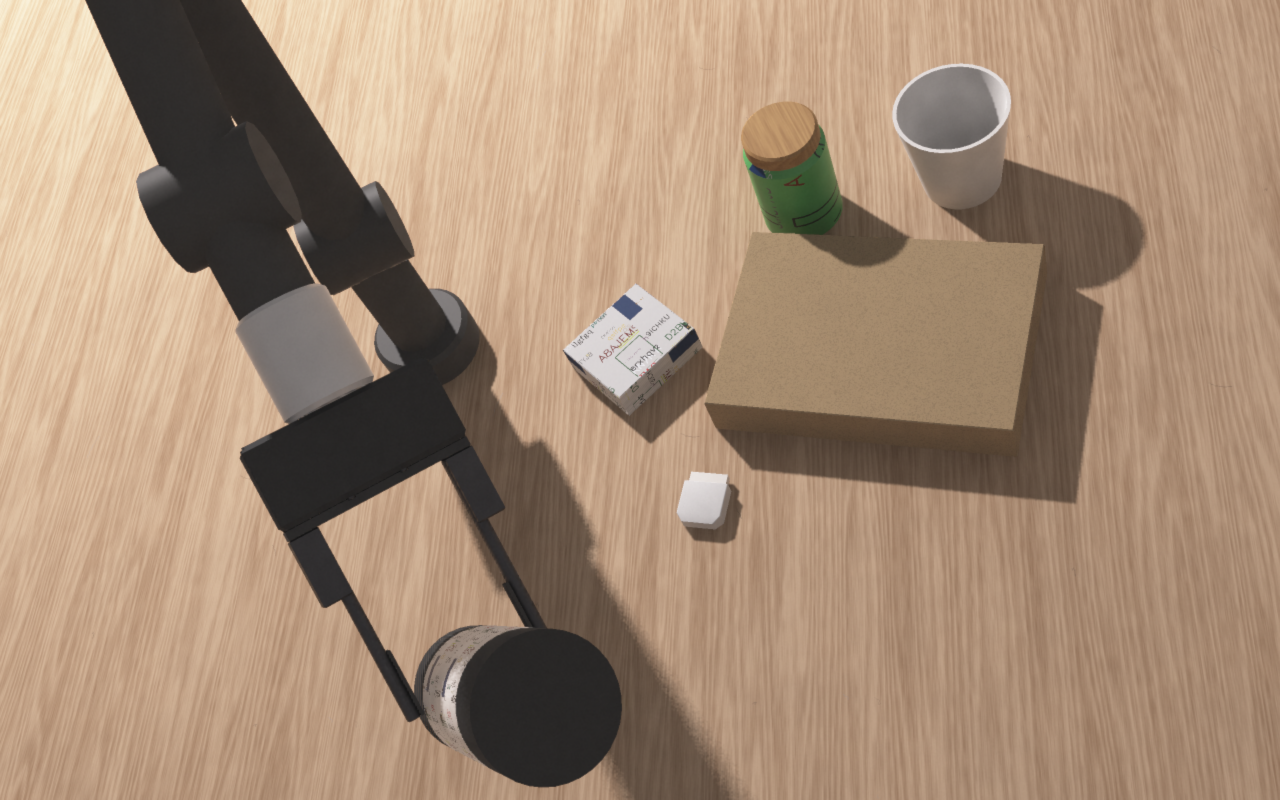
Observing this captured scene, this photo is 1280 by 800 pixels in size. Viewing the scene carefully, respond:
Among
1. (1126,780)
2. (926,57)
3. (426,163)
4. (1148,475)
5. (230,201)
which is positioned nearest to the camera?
(230,201)

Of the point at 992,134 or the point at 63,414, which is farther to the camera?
the point at 63,414

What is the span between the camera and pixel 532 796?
40.23 inches

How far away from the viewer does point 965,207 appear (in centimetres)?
117.5

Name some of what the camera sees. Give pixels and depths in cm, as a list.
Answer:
- jar (791, 169): 113.1 cm
- bottle (521, 701): 71.6 cm

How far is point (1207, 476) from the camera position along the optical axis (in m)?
1.004

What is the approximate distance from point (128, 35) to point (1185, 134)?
785 mm

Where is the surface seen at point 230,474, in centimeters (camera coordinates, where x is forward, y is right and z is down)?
(124.9, -34.6, 6.3)

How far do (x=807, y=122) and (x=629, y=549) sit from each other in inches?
13.87

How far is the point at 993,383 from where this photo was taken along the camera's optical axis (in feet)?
3.425

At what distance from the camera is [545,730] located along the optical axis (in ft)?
2.352

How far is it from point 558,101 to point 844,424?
0.474 m

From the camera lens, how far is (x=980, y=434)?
103.7 centimetres

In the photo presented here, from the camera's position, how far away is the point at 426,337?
47.48 inches

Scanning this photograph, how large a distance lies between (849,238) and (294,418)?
1.612ft

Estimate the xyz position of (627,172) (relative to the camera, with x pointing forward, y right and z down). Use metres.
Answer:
(1.301, -0.011, -0.200)

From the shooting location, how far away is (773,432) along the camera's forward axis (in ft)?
3.661

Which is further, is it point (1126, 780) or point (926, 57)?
point (926, 57)
